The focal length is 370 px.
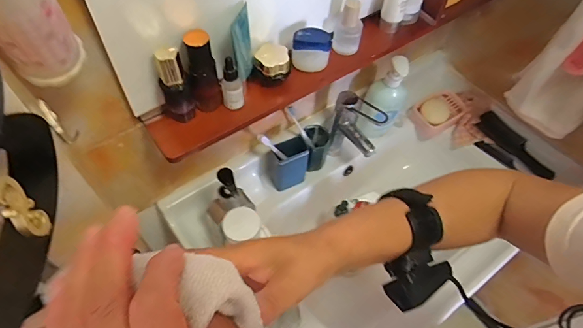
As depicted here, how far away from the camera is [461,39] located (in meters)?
0.933

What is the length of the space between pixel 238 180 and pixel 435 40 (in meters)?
0.644

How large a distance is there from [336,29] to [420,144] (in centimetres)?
42.8

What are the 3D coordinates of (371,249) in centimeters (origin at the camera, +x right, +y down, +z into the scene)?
(6.6, 7.1, 30.8)

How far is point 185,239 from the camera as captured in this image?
71.5cm

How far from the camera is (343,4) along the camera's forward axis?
592 millimetres

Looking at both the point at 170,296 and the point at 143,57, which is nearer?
the point at 170,296

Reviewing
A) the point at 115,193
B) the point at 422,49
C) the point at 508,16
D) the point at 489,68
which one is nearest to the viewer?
the point at 115,193

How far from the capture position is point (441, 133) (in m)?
0.913

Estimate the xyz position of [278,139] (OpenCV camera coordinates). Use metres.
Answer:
(-0.028, -0.052, 0.793)

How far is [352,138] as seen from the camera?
0.773m

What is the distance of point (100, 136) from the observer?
20.79 inches

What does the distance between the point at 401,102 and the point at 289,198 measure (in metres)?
0.326

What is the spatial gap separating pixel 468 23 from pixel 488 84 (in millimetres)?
157

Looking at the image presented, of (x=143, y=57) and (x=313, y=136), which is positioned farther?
(x=313, y=136)

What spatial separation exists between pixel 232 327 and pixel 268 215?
62.8 cm

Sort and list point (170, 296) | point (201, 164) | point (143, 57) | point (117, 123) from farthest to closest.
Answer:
point (201, 164) > point (117, 123) > point (143, 57) > point (170, 296)

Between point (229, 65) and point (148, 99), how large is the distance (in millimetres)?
122

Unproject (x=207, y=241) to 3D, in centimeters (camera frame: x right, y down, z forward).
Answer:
(-16.3, 15.1, 72.7)

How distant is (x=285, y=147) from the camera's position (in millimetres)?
749

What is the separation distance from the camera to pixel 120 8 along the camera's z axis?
1.313 feet

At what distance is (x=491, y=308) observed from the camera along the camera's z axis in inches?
50.07
